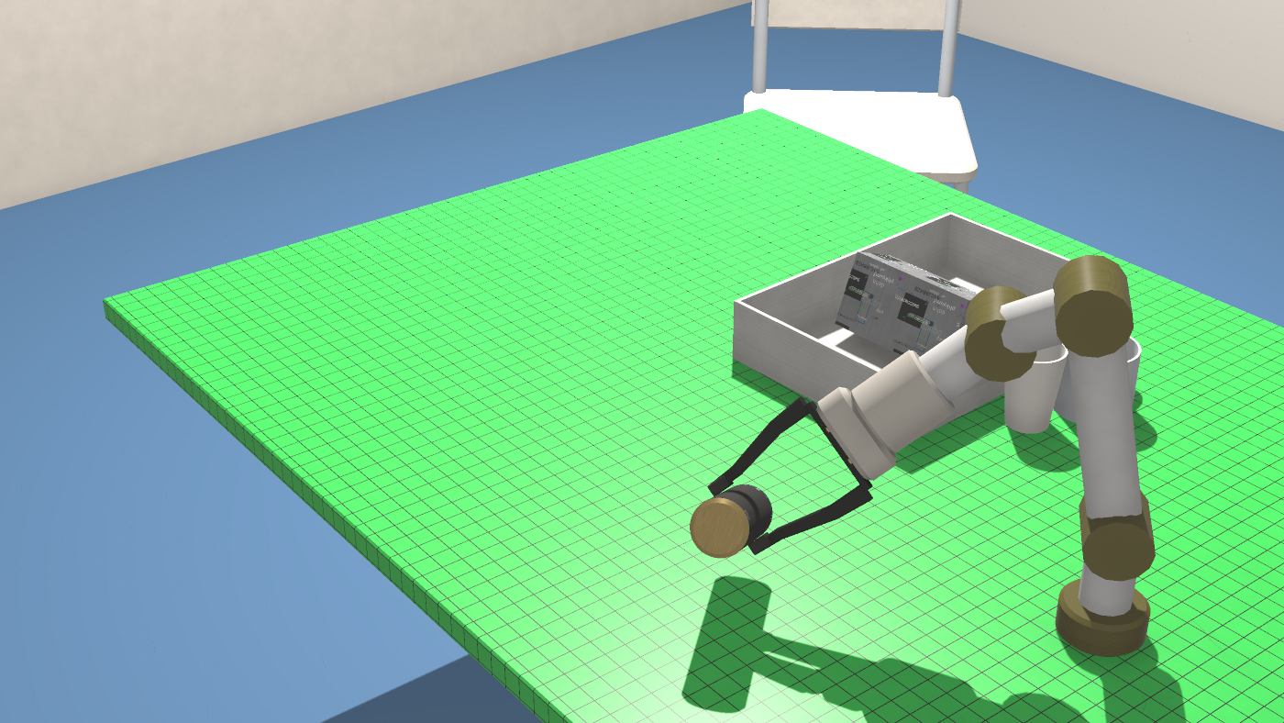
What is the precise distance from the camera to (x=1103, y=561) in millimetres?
1455

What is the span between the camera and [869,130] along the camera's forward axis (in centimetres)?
330.5

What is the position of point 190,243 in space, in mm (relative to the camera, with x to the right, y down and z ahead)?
(-1050, -274, 3941)

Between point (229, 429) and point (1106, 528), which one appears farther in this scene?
point (229, 429)

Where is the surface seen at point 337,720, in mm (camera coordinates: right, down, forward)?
(-447, 528, 2492)

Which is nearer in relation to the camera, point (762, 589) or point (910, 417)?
point (910, 417)

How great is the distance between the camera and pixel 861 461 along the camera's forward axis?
1495 mm

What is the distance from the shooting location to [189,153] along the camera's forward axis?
4399mm

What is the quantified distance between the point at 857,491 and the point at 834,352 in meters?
0.357

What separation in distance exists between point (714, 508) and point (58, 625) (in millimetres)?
1592

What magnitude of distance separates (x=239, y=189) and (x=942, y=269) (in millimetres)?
2487

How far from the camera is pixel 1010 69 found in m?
4.995

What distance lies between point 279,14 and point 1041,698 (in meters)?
3.455

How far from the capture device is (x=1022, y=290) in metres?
2.102

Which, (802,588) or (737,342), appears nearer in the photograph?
(802,588)

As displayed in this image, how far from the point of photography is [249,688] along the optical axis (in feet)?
8.383

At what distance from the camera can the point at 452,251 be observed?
7.320 feet

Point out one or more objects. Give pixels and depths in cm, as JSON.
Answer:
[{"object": "cup", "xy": [1035, 392], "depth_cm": 179.6}]
